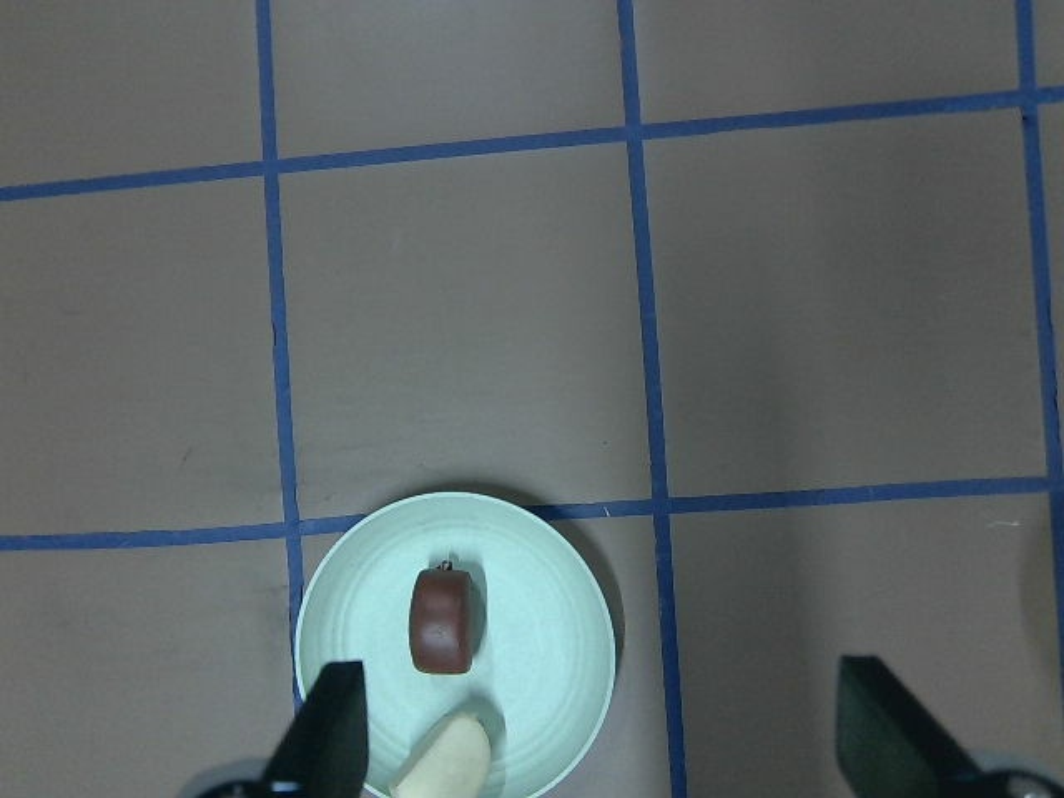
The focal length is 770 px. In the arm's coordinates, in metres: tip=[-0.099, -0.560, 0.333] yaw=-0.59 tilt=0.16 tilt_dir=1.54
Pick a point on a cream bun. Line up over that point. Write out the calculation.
Cream bun: pixel (446, 763)
Spot straight below the gripper: (601, 504)
Gap right in the picture ≈ -0.094 m
Gap up in the picture ≈ -0.151 m
Picture right, in the arm's axes = (cos(yaw), sin(yaw)) = (cos(-0.59), sin(-0.59)) = (0.831, -0.556)
Picture up, in the arm's axes = (-sin(yaw), cos(yaw)) = (0.556, 0.831)
Move = gap right · picture right + gap up · picture up = -0.094 · (0.831, -0.556) + (-0.151) · (0.556, 0.831) = (-0.162, -0.073) m
New position = tip + move = (-0.099, -0.560) + (-0.162, -0.073) = (-0.261, -0.633) m
Length of the move = √((-0.162)² + (-0.073)²) = 0.178 m
Already lined up (within 0.02 m)? 0.178 ≥ 0.02, so no
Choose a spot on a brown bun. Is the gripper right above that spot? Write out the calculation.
Brown bun: pixel (443, 619)
Spot straight below the gripper: (601, 504)
Gap right in the picture ≈ -0.096 m
Gap up in the picture ≈ -0.064 m
Picture right, in the arm's axes = (cos(yaw), sin(yaw)) = (cos(-0.59), sin(-0.59)) = (0.831, -0.556)
Picture up, in the arm's axes = (-sin(yaw), cos(yaw)) = (0.556, 0.831)
Move = gap right · picture right + gap up · picture up = -0.096 · (0.831, -0.556) + (-0.064) · (0.556, 0.831) = (-0.115, 0.000) m
New position = tip + move = (-0.099, -0.560) + (-0.115, 0.000) = (-0.214, -0.560) m
Length of the move = √((-0.115)² + 0.000²) = 0.115 m
Lined up (within 0.02 m)? 0.115 ≥ 0.02, so no
